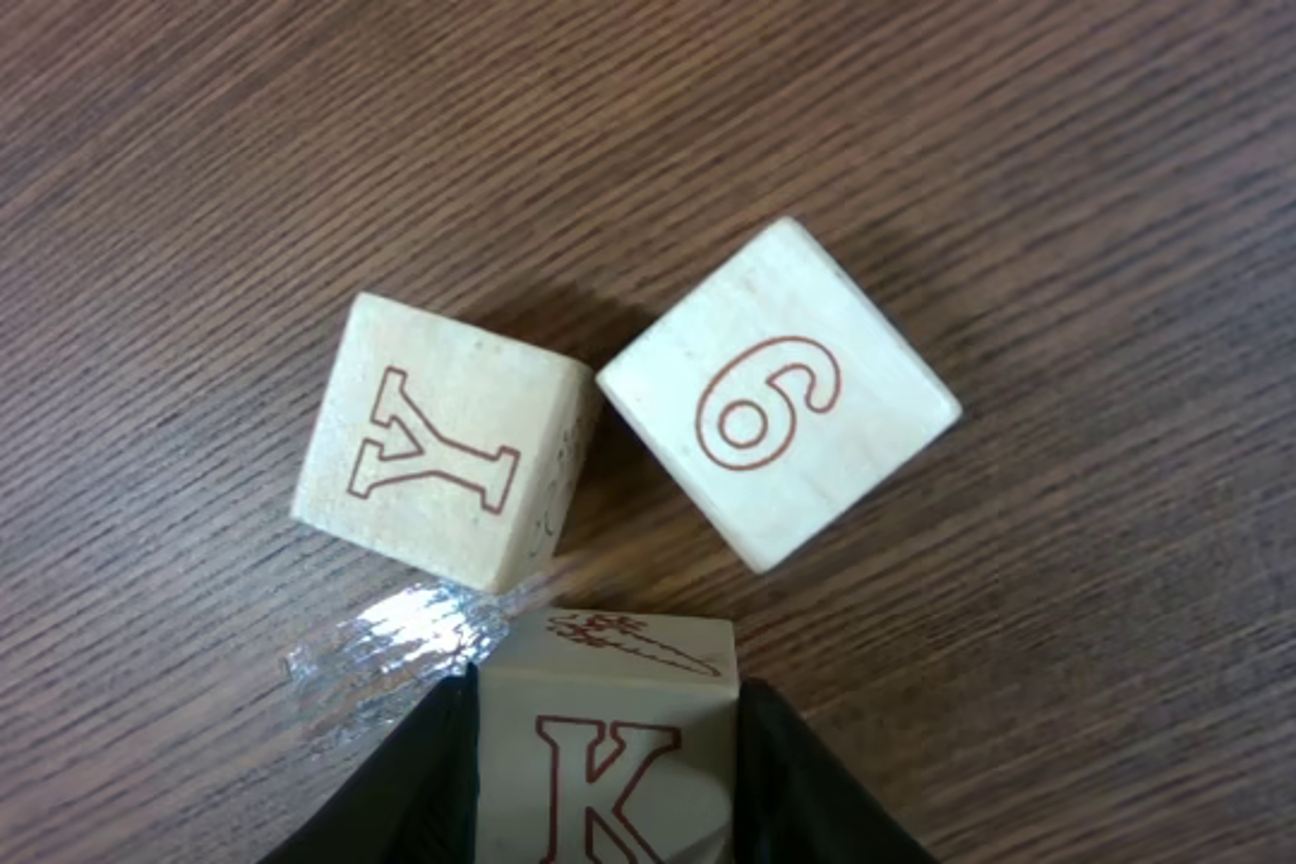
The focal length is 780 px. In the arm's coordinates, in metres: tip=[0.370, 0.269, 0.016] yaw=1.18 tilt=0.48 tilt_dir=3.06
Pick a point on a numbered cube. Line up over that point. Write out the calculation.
Numbered cube: at (783, 399)
Going straight down, the gripper lands at: (605, 716)
Offset right in the picture ≈ 0.021 m
Offset up in the picture ≈ 0.038 m
Picture right, in the arm's axes = (cos(yaw), sin(yaw)) = (cos(1.18), sin(1.18)) = (0.381, 0.925)
Picture up, in the arm's axes = (-sin(yaw), cos(yaw)) = (-0.925, 0.381)
Move = offset right · picture right + offset up · picture up = 0.021 · (0.381, 0.925) + 0.038 · (-0.925, 0.381) = (-0.027, 0.034) m
Target = tip + move = (0.370, 0.269) + (-0.027, 0.034) = (0.343, 0.303) m
Distance to move = √((-0.027)² + 0.034²) = 0.043 m
Lined up already (within 0.02 m)? 0.043 ≥ 0.02, so no
